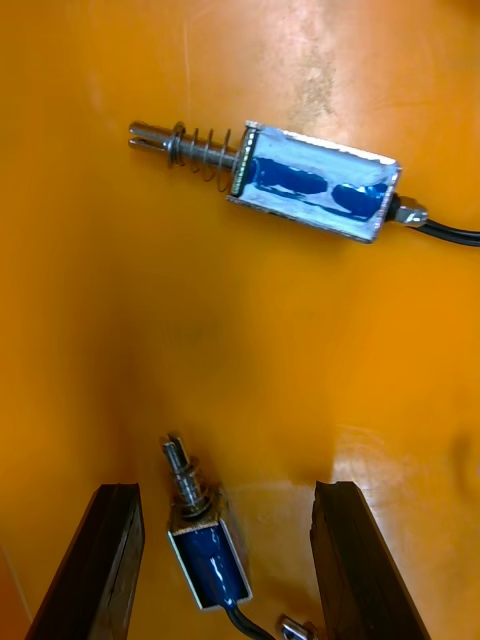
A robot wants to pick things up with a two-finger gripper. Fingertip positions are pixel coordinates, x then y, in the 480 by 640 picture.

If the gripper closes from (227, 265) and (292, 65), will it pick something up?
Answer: Yes

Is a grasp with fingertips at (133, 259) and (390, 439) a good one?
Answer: No

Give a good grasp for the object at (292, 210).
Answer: [[243, 261], [303, 78]]

